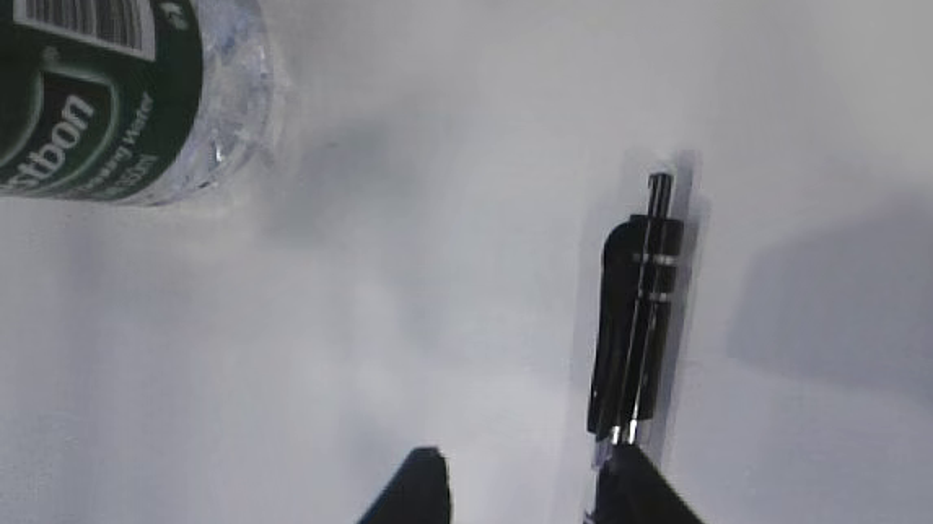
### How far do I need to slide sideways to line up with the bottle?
left 7.4 centimetres

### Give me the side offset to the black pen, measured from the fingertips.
right 2.7 centimetres

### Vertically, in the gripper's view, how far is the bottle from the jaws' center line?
up 4.7 centimetres

